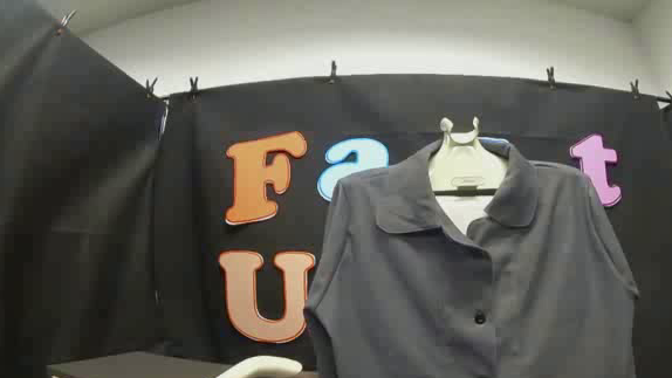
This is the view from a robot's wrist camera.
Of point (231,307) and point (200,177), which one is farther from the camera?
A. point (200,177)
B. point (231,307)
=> A. point (200,177)
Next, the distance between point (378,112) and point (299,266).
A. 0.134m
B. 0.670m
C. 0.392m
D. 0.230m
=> B. 0.670m
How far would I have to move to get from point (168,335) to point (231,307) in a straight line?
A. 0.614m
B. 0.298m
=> B. 0.298m
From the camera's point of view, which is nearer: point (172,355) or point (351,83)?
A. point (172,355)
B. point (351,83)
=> A. point (172,355)
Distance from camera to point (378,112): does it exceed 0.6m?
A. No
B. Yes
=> B. Yes
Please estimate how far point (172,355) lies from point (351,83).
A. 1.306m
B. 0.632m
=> A. 1.306m
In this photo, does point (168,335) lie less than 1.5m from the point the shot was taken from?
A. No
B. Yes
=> B. Yes
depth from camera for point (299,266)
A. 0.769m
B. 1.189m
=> B. 1.189m
